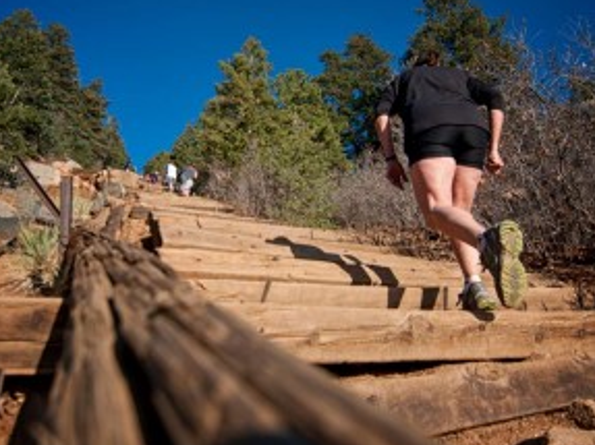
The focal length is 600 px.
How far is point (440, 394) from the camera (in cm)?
190.8
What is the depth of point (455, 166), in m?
2.903
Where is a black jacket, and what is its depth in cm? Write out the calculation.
Location: (438, 98)
Endpoints: (378, 102), (502, 98)
Size in the image = sqrt((502 - 378)^2 + (102 - 98)^2) = 124 px
Real size: about 63.1 cm
Distance from the camera = focal length * real size / size in the image = 600 * 63.1 / 124 = 305.3 cm
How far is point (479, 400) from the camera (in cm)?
195.2
